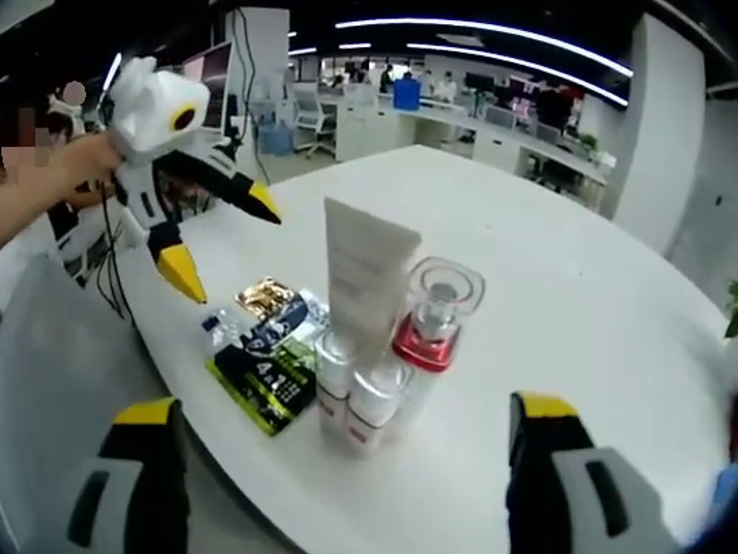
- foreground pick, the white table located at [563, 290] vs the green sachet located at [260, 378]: the green sachet
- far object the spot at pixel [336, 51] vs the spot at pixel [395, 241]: the spot at pixel [336, 51]
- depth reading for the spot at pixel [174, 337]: 10.8 inches
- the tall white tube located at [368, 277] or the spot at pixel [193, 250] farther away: the spot at pixel [193, 250]
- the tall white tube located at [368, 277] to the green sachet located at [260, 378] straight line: 6.9 inches
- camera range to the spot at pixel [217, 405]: 8.8 inches
